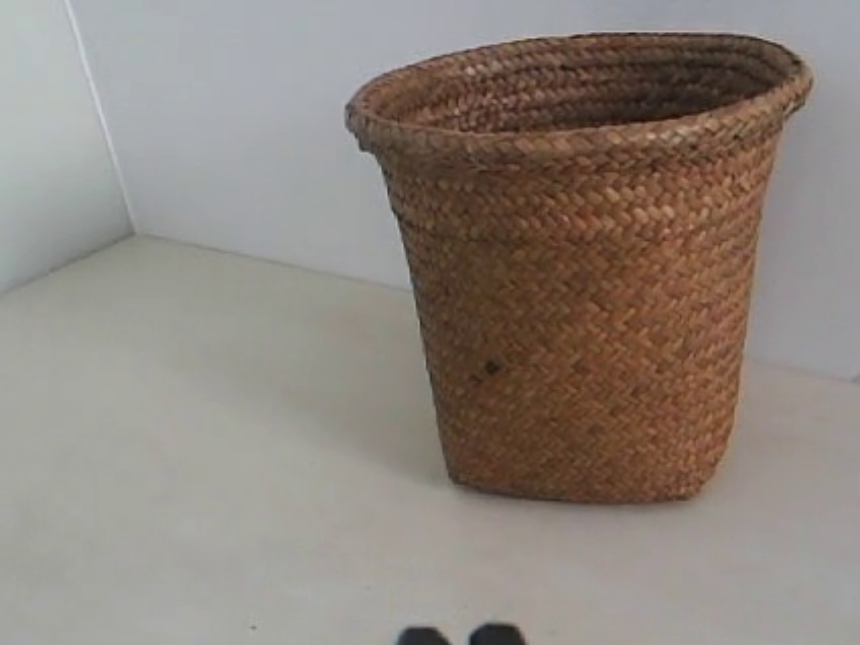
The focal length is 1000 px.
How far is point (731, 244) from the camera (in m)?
0.54
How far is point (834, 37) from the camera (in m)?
0.59
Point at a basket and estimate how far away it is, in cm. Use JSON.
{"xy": [577, 181], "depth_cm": 48.1}
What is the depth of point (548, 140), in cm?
47.2
